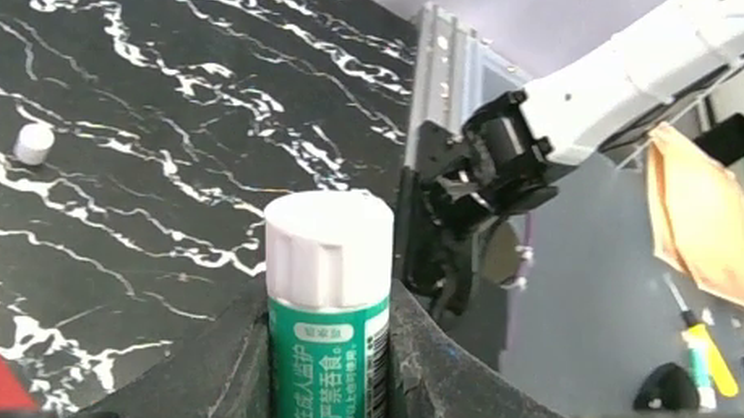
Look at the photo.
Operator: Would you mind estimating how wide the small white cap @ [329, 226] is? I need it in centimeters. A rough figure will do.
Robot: 2
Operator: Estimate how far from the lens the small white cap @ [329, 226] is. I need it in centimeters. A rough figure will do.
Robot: 10
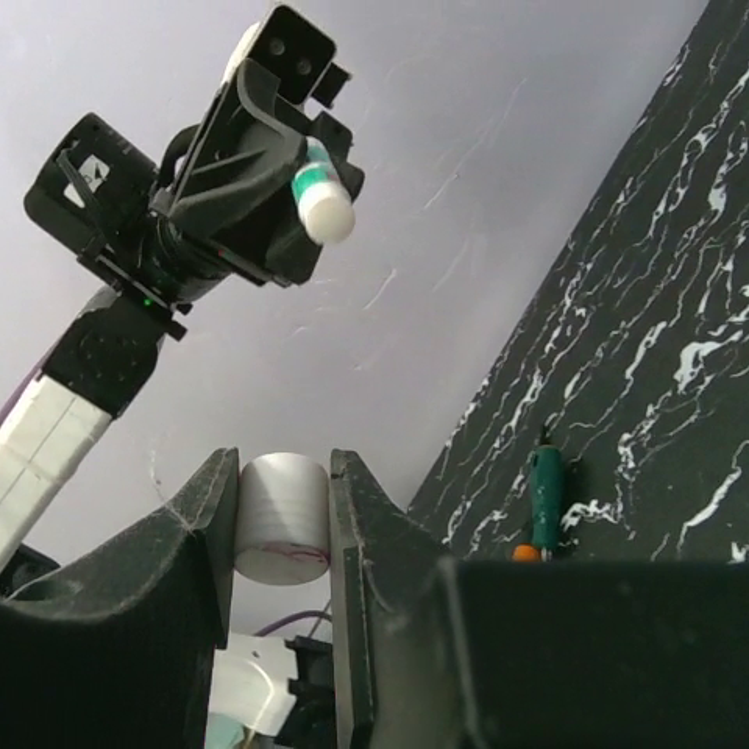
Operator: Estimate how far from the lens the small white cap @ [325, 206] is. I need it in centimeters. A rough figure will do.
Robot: 23
